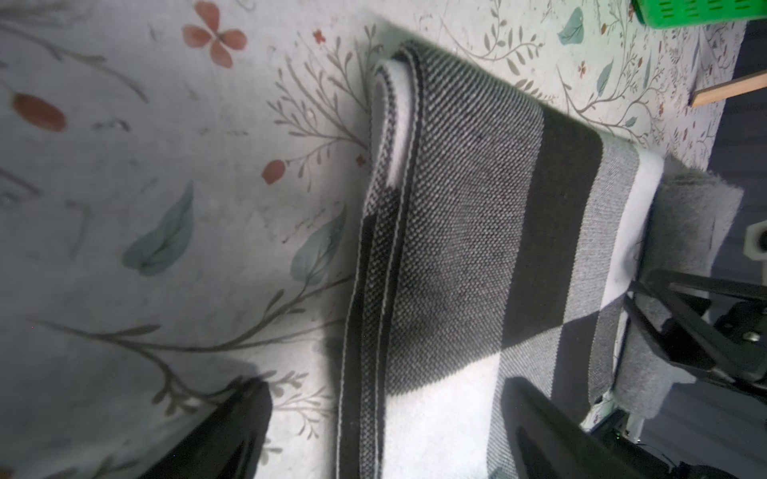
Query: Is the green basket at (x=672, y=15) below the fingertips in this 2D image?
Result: no
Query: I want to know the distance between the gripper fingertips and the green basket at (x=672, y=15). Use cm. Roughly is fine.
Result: 31
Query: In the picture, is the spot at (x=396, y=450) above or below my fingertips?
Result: below
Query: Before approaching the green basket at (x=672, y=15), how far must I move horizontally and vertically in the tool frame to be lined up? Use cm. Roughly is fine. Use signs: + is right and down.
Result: (21, -14)
